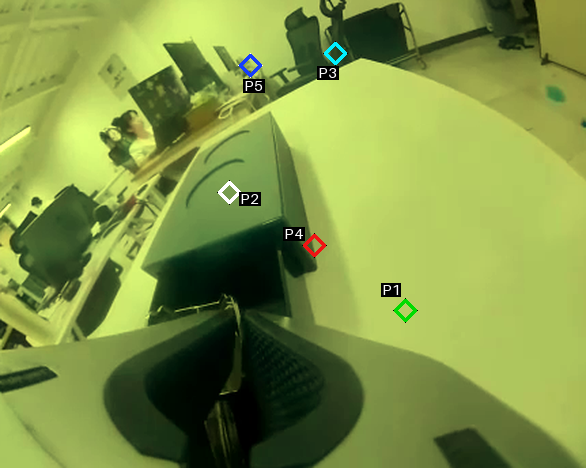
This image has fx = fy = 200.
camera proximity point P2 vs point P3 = point P2
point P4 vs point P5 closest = point P4
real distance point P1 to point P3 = 189 centimetres
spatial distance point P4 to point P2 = 10 centimetres
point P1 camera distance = 14 centimetres
